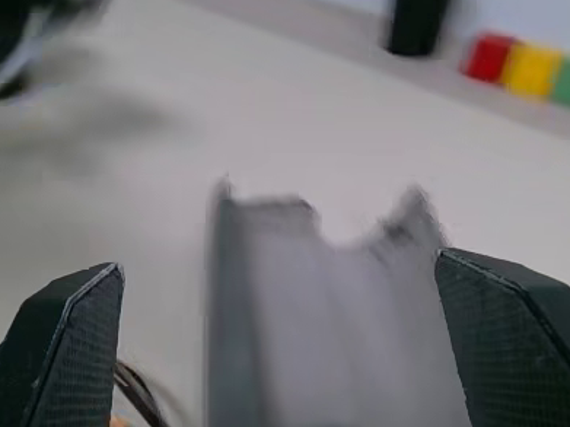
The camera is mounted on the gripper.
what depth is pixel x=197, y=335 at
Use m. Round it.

0.26 m from the camera.

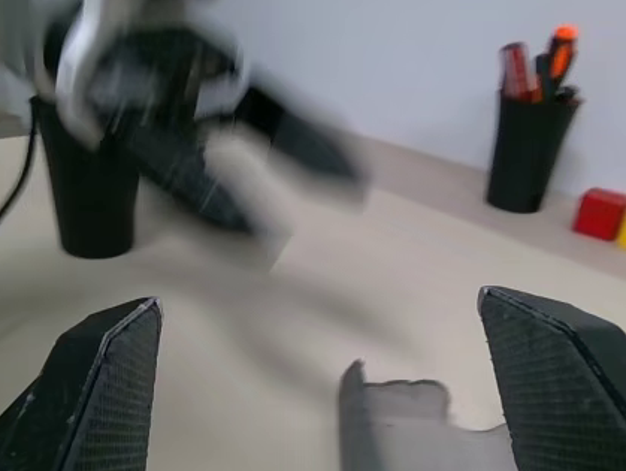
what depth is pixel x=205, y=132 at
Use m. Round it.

0.26 m from the camera.

